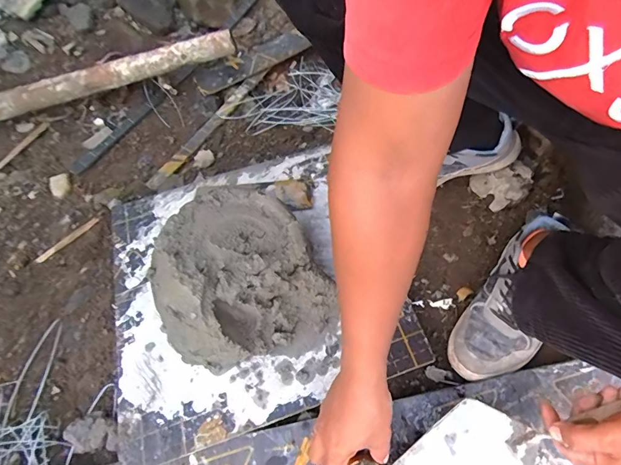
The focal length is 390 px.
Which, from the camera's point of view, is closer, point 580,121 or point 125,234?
point 580,121

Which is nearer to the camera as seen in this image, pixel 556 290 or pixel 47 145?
pixel 556 290

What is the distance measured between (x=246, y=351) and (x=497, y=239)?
433 millimetres

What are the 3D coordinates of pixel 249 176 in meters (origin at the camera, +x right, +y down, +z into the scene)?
(-0.110, -0.104, 0.741)

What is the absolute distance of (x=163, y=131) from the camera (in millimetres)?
846

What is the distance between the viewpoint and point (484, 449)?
0.440 metres

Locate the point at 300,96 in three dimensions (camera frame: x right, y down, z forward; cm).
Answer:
(-1.9, -29.8, 86.2)

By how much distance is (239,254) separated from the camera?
53.4 centimetres

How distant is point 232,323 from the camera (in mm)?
561

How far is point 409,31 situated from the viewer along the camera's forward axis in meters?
0.220

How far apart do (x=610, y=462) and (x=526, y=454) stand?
0.093 m

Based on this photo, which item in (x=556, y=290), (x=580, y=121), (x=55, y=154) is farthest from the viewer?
(x=55, y=154)

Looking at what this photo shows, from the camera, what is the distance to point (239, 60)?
90.1 cm

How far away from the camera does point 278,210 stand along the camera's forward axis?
0.571m

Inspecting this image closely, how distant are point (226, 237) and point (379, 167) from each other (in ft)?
1.016

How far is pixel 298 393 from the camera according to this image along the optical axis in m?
0.534

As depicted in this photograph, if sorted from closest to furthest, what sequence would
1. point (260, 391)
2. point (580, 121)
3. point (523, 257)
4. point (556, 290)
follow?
point (580, 121), point (556, 290), point (523, 257), point (260, 391)

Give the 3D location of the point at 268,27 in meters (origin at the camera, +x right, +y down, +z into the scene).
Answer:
(-0.103, -0.517, 0.999)

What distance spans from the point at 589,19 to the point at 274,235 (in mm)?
428

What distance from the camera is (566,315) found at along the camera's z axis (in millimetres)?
377

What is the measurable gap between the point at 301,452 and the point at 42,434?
0.372m

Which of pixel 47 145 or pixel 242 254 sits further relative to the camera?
pixel 47 145

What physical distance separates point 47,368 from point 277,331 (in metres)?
0.367
